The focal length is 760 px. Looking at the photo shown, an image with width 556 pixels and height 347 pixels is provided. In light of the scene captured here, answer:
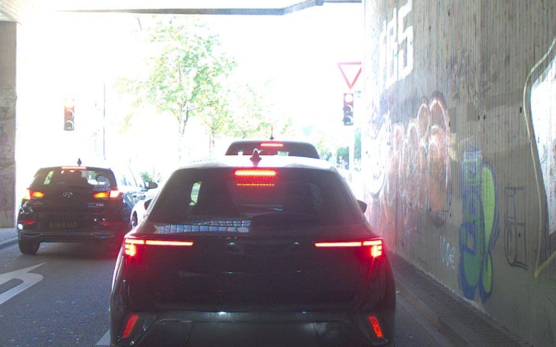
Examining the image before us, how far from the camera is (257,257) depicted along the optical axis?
14.2ft

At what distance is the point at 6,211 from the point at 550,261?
12.2 m

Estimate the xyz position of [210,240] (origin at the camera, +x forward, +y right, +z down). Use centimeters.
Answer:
(430, -38, 36)

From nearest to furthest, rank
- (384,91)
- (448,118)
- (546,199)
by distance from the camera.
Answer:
1. (546,199)
2. (448,118)
3. (384,91)

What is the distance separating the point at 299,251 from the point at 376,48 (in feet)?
34.2

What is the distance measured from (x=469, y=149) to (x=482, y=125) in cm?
62

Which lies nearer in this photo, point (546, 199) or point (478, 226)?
point (546, 199)

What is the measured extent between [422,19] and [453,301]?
4003 mm

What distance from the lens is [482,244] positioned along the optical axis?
7470 millimetres

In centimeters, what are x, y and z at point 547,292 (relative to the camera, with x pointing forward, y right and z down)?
(579, 207, 87)

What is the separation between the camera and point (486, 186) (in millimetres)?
7371

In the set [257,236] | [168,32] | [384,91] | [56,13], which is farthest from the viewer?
[168,32]

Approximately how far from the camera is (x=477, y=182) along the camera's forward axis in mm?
7658

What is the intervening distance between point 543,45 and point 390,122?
6837 mm

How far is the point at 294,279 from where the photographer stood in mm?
4402

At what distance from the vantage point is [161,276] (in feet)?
14.2

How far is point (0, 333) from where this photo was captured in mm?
6660

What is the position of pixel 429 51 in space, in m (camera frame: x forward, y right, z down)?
(9.81, 1.98, -1.53)

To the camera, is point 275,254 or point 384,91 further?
point 384,91

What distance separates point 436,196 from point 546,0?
3959mm

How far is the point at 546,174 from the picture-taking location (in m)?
5.84

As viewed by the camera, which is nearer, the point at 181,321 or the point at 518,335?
the point at 181,321

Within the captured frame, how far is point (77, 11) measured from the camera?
17375 millimetres
